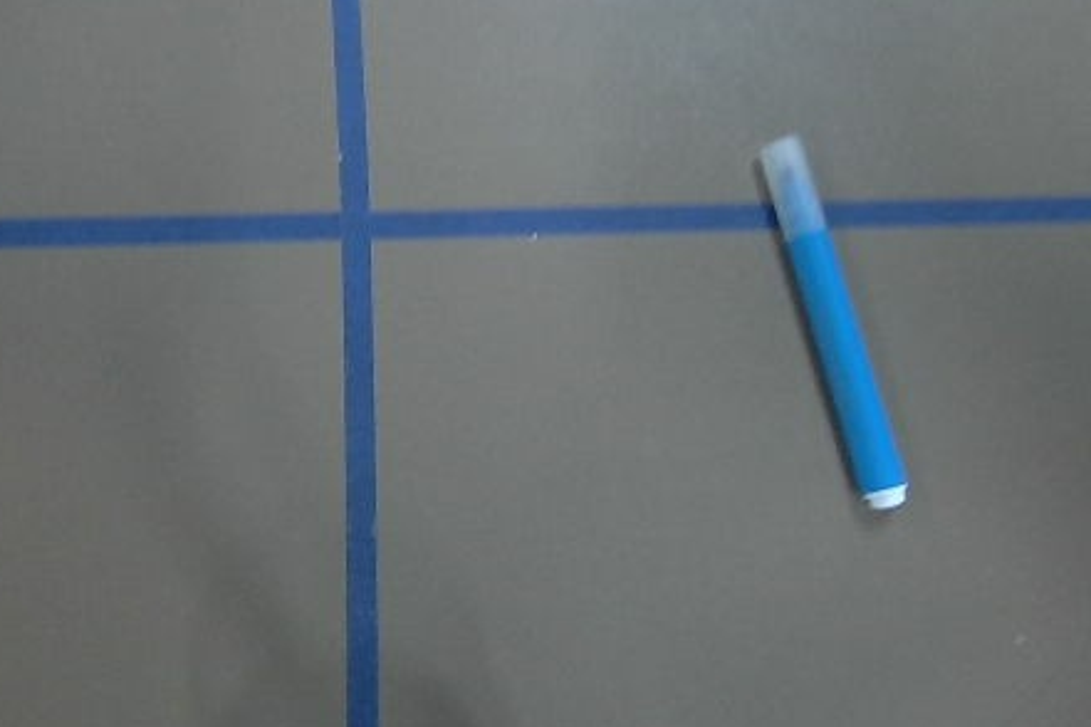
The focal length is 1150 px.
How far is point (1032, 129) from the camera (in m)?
0.500
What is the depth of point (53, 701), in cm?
38.5
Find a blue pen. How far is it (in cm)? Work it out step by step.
Position in the image: (844, 357)
Edge pixels: (777, 142), (890, 508)
Apparent size = √((890 − 777)² + (508 − 142)²) = 383 px
Physical size ≈ 15.2 cm
Distance from the camera = focal length × physical size / apparent size = 1150 × 15.2 / 383 = 45.6 cm
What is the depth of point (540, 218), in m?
0.453
